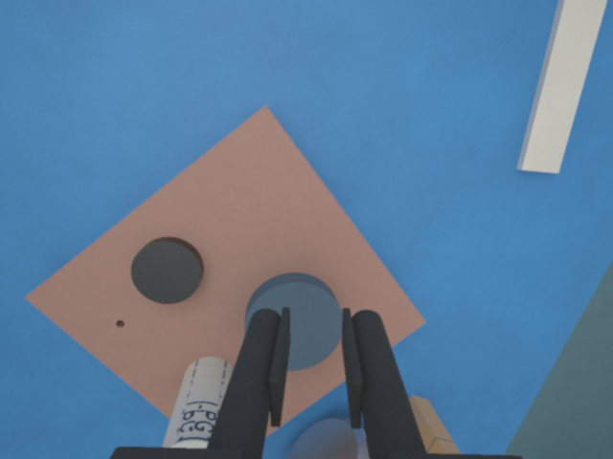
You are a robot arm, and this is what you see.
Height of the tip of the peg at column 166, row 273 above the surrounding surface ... 0.3 in
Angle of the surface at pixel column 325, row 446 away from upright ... 0 deg
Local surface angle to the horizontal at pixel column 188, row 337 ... 0 deg
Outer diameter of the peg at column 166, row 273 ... 1.3 in
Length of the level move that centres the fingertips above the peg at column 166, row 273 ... 2.6 in
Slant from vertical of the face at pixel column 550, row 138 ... 90 deg
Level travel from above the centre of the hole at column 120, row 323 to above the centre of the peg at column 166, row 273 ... 1.7 in
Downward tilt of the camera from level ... 73 deg
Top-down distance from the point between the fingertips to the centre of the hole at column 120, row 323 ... 4.0 in
